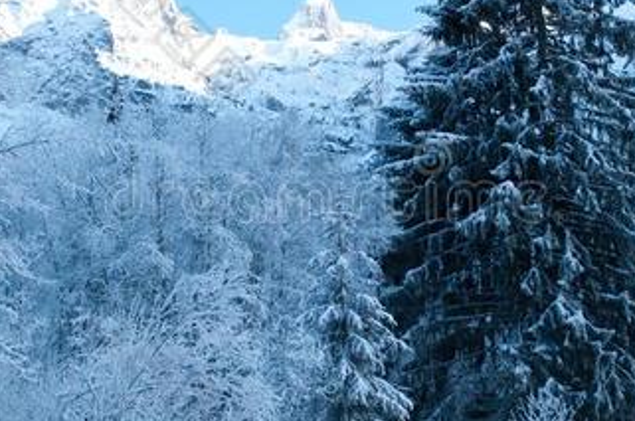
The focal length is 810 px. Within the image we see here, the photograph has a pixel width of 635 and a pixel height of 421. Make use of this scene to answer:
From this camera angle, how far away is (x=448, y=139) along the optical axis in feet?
49.5

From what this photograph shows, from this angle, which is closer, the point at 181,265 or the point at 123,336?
the point at 123,336

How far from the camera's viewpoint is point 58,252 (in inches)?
860

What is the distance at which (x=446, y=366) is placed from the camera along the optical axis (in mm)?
16142

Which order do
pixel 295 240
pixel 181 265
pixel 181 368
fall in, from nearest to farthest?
pixel 181 368
pixel 181 265
pixel 295 240

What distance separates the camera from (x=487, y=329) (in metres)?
15.5

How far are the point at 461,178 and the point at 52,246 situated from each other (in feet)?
38.5

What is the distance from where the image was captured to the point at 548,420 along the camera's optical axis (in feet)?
44.0

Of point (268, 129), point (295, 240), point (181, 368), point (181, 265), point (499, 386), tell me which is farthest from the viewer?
point (268, 129)

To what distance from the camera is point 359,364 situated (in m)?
13.9

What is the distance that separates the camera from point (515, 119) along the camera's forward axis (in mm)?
15388

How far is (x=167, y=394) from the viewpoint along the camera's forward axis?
38.5ft

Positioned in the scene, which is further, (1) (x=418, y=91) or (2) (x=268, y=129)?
(2) (x=268, y=129)

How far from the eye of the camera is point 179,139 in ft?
80.5

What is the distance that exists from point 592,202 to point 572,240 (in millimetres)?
784

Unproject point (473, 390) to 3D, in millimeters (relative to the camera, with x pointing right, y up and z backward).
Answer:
(3005, -3451, -15620)

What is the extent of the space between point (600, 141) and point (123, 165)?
12.3m

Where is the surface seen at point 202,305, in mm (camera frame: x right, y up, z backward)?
(-2226, -1846, -15988)

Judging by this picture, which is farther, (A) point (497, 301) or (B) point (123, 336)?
(A) point (497, 301)

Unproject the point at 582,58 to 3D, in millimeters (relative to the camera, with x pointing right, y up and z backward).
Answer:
(5196, 2984, -15739)

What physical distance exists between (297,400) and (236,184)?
831 centimetres

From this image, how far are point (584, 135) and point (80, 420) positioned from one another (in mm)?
10114

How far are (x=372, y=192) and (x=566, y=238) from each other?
1099 centimetres
